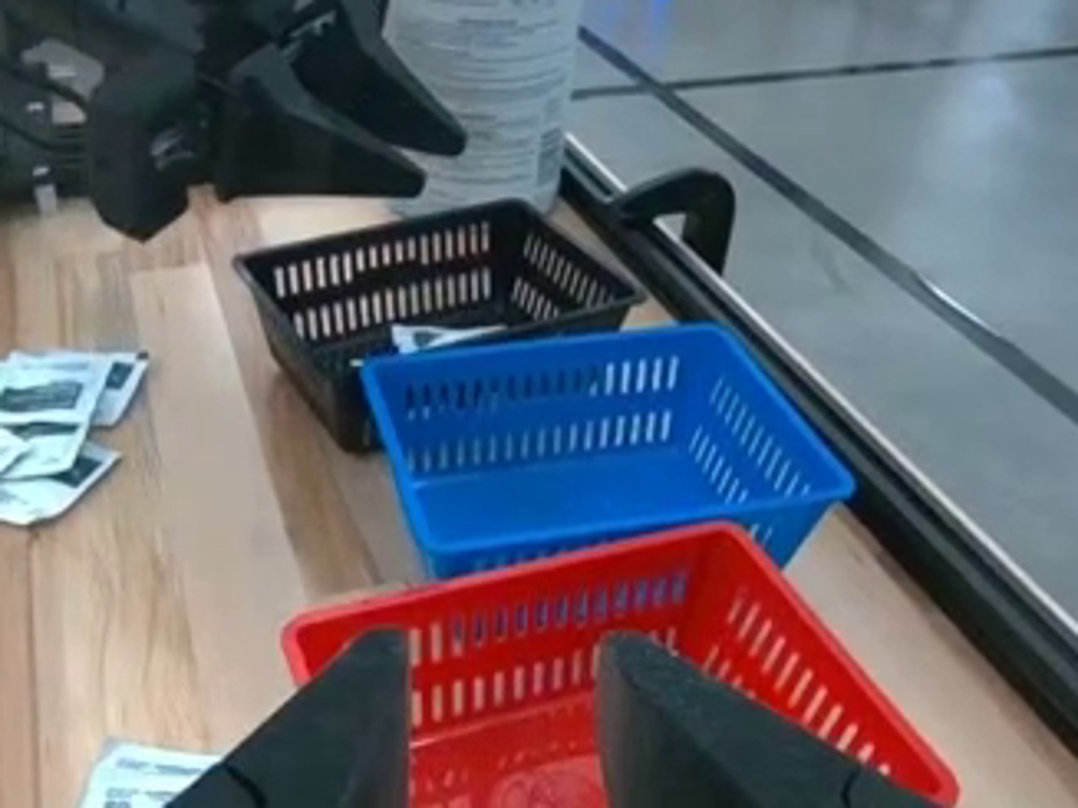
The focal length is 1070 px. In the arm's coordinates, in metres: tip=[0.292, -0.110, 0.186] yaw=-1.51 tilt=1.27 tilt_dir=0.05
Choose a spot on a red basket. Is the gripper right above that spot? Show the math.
Red basket: pixel (641, 588)
Spot straight below the gripper: below the image
Error right in the image ~ 0.071 m
Error up in the image ~ 0.177 m
Image right, in the arm's axes = (cos(yaw), sin(yaw)) = (cos(-1.51), sin(-1.51)) = (0.061, -0.998)
Image up, in the arm's axes = (-sin(yaw), cos(yaw)) = (0.998, 0.061)
Move = error right * image right + error up * image up = 0.071 * (0.061, -0.998) + 0.177 * (0.998, 0.061) = (0.181, -0.060) m
Goal = tip + move = (0.292, -0.110) + (0.181, -0.060) = (0.473, -0.170) m
Distance to move = sqrt(0.181**2 + (-0.060)**2) = 0.191 m
Lined up (within 0.02 m)? 0.191 >= 0.02, so no
